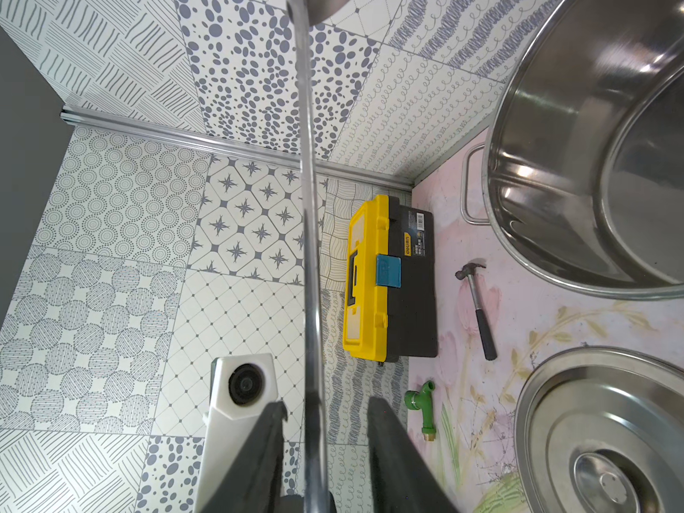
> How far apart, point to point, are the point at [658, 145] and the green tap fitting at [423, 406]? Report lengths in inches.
21.7 inches.
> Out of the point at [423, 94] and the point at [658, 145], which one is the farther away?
The point at [423, 94].
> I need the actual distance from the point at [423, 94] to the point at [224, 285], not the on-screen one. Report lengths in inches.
24.1 inches.
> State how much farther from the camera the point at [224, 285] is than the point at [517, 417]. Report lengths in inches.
10.5 inches.
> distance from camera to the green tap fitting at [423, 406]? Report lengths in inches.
25.7 inches.
